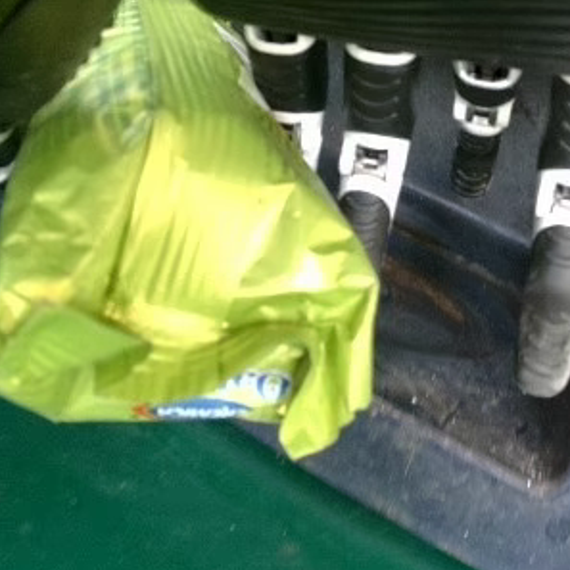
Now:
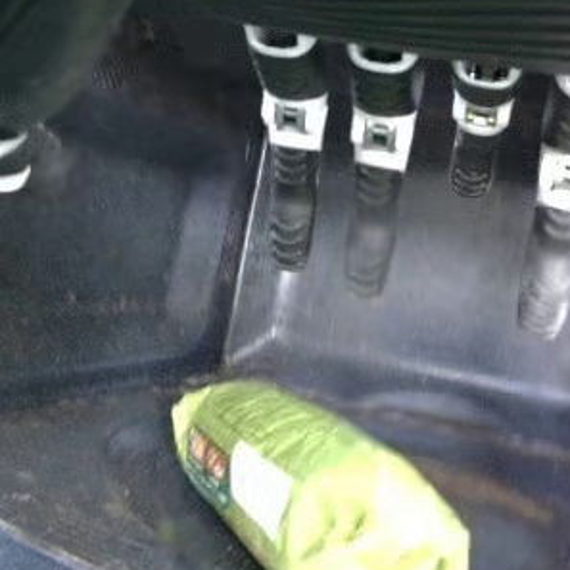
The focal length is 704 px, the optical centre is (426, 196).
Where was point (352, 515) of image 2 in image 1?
[296, 230]
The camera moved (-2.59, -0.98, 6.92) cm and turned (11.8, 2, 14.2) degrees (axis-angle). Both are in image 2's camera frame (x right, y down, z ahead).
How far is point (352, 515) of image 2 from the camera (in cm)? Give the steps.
Match in image 1: (296, 230)
Lens distortion: too large to triangulate
Estimated depth: about 17.9 cm
